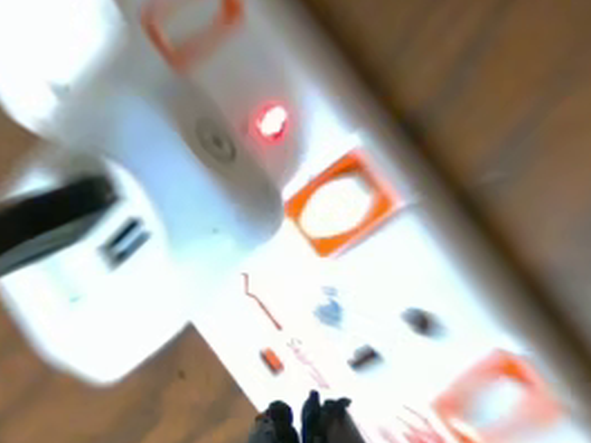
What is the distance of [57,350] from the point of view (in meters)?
0.15

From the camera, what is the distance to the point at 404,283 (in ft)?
0.51

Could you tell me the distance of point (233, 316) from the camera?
173mm

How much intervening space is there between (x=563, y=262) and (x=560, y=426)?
0.04m

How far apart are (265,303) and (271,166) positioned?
33 millimetres

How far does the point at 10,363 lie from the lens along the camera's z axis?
25.8 cm

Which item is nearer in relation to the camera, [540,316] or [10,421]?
[540,316]

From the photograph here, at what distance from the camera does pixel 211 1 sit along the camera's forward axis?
0.498ft

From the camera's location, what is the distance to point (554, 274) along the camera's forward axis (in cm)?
16.4

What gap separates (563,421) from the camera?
5.96 inches

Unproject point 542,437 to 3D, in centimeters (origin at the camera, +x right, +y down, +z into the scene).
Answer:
(5.1, 4.5, 15.2)

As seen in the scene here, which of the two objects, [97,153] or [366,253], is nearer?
[97,153]

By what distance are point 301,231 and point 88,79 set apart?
56 mm

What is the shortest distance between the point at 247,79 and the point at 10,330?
0.15 metres

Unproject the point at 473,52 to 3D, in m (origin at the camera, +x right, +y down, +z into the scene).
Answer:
(0.038, -0.037, 0.157)

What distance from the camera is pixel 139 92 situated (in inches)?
5.29

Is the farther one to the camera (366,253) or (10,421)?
(10,421)

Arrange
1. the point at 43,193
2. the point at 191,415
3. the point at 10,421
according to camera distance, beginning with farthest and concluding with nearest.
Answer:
the point at 10,421 > the point at 191,415 > the point at 43,193

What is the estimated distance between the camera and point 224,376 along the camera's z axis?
215 millimetres

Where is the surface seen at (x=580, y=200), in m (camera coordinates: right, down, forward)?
(0.061, -0.005, 0.157)

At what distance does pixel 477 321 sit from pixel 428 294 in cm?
1.1

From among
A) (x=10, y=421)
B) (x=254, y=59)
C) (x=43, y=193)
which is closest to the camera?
(x=43, y=193)

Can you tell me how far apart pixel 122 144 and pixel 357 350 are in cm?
7.0
